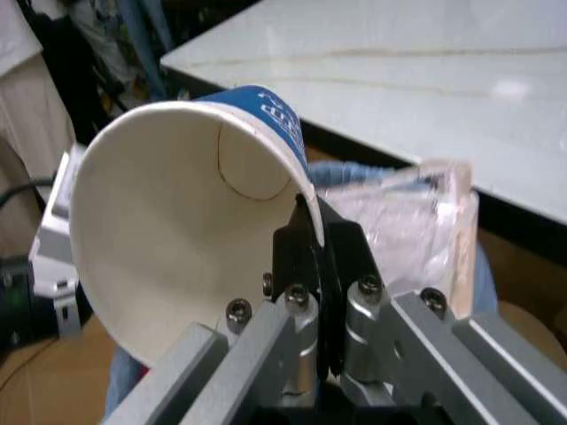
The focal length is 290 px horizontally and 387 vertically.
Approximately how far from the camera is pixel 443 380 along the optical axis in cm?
6.4

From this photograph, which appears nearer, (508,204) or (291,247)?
(291,247)

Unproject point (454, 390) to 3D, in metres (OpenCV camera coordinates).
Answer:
(0.037, 0.029, 0.061)

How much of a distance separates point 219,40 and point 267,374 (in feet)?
2.491

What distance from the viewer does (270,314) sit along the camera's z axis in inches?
3.15

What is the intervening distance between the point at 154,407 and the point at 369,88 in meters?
0.394

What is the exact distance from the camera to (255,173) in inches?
7.43

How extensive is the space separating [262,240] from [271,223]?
10 millimetres

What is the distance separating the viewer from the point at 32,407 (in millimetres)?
1065

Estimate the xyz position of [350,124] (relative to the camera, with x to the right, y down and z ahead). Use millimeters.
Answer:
(84, -81, 350)

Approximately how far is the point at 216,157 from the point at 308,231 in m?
0.091

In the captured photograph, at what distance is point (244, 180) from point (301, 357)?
0.121 metres

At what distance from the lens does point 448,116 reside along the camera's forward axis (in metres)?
0.313

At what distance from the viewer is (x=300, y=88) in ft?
1.450

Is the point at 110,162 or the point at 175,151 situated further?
the point at 175,151

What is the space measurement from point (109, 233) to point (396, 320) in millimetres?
128

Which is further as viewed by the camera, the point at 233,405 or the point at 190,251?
the point at 190,251

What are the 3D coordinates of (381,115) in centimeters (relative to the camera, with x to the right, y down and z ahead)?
(12.1, -8.8, 34.5)

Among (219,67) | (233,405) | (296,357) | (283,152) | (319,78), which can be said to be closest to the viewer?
(233,405)

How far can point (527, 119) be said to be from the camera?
0.281 m

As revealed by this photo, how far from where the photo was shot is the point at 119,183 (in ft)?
0.435

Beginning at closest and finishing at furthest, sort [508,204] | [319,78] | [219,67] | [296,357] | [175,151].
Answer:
[296,357]
[175,151]
[508,204]
[319,78]
[219,67]

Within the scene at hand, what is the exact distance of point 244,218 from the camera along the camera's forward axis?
191 mm
